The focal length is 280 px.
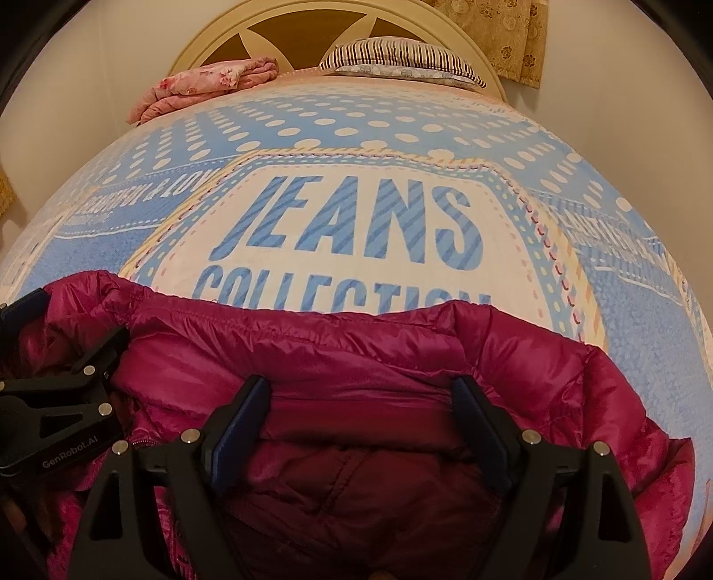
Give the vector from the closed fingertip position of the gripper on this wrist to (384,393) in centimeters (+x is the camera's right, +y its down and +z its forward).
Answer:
(0.9, -0.2, -2.5)

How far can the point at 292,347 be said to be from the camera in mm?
104

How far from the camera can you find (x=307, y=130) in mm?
296

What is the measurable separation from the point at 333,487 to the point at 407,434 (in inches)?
1.32

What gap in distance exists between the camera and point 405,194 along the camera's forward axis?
0.198m

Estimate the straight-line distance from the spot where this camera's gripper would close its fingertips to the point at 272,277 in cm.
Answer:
7.4

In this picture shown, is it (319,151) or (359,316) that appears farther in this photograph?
(319,151)

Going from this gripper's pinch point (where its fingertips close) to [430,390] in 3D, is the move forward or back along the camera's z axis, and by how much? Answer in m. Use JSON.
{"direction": "back", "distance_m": 0.024}

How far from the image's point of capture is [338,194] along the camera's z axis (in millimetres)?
196

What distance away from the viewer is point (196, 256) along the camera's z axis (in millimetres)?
157

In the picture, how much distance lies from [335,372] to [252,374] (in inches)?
1.34

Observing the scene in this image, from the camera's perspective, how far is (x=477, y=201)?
19.5cm

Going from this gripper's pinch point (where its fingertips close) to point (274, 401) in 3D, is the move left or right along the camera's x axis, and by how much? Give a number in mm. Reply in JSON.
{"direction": "left", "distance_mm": 36}

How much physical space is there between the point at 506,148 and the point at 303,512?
0.445m

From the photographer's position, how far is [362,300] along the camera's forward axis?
138 millimetres

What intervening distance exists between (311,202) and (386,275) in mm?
88

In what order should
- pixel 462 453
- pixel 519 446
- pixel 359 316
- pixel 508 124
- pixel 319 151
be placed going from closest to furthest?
pixel 519 446 < pixel 462 453 < pixel 359 316 < pixel 319 151 < pixel 508 124

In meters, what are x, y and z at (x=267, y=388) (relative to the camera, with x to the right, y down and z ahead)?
(-0.037, 0.033, 0.102)

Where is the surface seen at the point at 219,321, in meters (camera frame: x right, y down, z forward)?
(-0.062, 0.007, 0.110)

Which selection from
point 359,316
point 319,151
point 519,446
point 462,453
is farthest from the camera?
point 319,151

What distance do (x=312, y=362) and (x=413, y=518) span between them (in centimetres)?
7.1

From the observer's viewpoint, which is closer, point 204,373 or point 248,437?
point 248,437

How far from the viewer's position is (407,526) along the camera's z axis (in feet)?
0.240

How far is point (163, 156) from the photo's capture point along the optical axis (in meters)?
0.290

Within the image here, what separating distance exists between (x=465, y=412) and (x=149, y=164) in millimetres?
478

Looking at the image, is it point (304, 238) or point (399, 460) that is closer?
point (399, 460)

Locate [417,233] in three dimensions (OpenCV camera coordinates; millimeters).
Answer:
(38, -47, 169)
